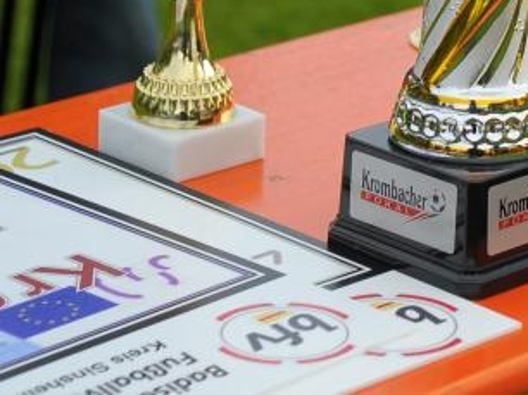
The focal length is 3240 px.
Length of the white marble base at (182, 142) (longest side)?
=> approx. 0.10 m
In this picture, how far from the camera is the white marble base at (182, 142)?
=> approx. 1.91 m
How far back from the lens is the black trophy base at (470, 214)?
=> approx. 1.77 m
